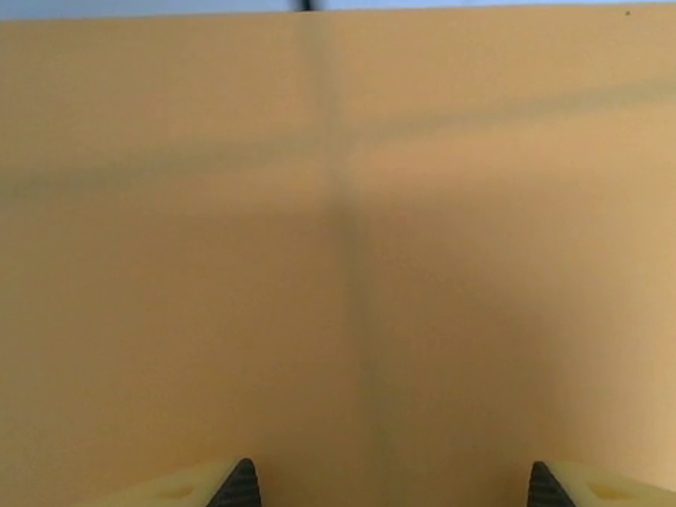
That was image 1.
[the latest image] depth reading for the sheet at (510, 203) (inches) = 3.9
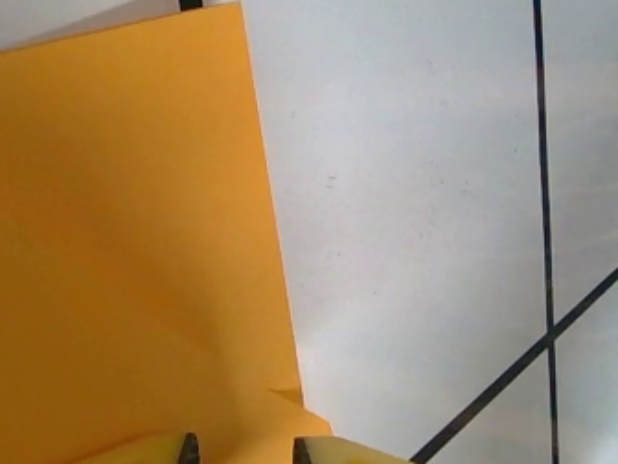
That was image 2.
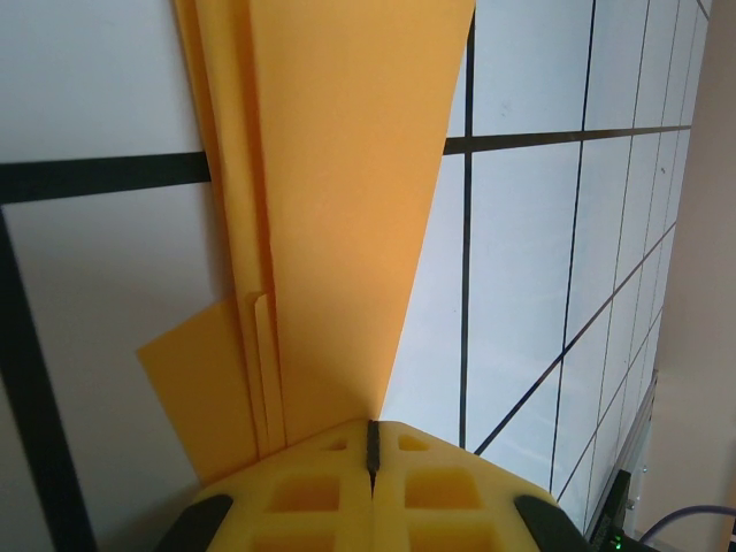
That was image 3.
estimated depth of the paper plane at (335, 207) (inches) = 3.0
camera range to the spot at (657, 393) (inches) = 24.5
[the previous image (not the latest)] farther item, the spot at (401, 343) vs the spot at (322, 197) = spot at (401, 343)
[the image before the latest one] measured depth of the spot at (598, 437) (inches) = 8.8
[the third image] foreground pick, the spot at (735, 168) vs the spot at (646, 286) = spot at (646, 286)
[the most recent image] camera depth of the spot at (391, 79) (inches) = 3.2
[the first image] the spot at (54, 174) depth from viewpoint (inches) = 4.0
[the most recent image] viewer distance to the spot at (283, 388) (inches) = 3.0
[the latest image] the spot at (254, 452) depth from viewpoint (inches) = 3.0
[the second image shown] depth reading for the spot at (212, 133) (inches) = 3.6
